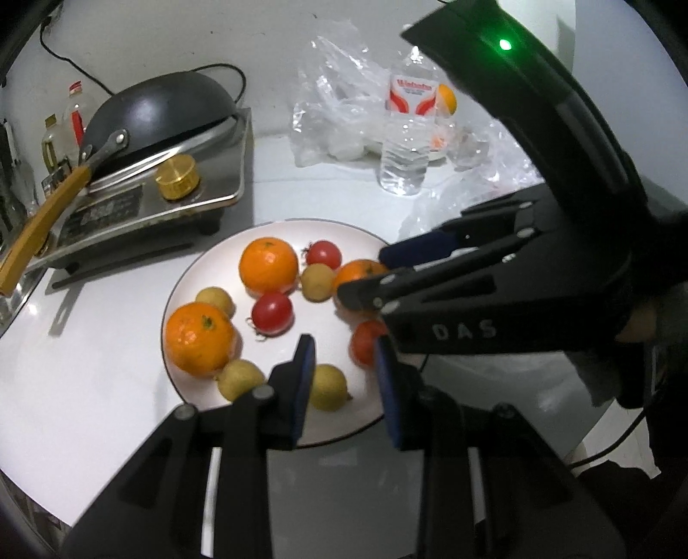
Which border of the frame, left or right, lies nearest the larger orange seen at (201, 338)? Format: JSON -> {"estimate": "left"}
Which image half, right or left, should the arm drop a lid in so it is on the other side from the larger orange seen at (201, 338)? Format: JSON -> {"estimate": "right"}
